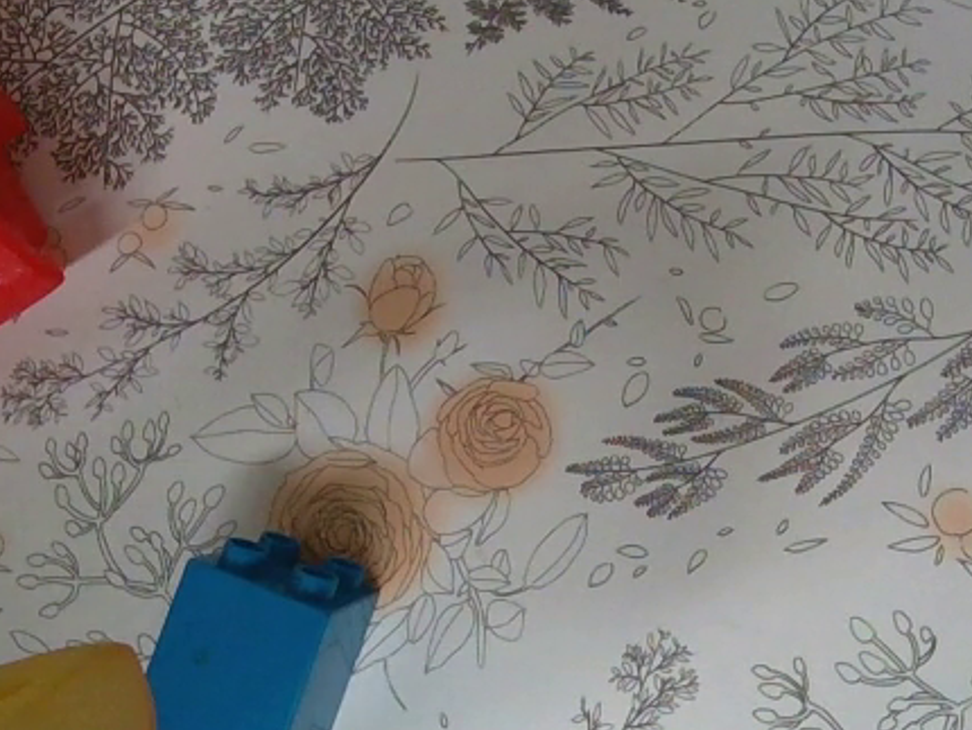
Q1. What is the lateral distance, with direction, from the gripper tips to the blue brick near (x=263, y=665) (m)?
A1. Around 0.062m to the left.

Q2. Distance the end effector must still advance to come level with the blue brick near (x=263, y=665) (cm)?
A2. About 6.0cm, forward only.

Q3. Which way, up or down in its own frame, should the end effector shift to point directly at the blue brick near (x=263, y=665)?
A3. You'd move down.

